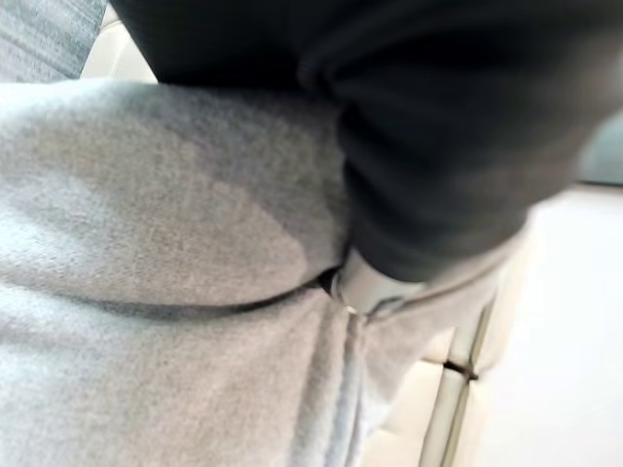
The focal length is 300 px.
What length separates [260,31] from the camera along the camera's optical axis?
57 millimetres

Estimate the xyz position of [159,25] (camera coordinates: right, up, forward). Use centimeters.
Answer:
(-3.1, 4.4, 6.0)

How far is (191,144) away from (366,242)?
5.0 centimetres

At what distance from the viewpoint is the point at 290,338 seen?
92mm

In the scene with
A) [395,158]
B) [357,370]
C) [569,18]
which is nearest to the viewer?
[569,18]

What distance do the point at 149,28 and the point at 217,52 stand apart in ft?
0.043

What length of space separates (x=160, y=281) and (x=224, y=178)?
3.0 centimetres

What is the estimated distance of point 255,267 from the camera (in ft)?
0.268

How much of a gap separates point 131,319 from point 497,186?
0.086 meters

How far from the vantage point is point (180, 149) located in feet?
0.245

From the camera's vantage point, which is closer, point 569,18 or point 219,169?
point 569,18

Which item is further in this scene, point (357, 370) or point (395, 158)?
point (357, 370)

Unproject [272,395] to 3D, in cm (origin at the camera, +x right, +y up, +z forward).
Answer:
(-1.3, -4.1, 8.8)

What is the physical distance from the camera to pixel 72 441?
0.235 feet

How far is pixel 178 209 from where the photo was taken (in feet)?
0.249

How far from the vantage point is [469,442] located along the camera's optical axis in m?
0.807

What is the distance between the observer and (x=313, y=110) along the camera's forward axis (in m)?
0.073

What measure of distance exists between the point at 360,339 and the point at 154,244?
0.069 metres

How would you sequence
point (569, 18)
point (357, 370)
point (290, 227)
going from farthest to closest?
1. point (357, 370)
2. point (290, 227)
3. point (569, 18)

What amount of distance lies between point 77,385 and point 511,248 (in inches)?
4.34

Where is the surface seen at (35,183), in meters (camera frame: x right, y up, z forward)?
(-0.067, 0.016, 0.072)

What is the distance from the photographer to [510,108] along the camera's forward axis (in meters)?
0.046

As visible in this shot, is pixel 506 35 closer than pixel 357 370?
Yes
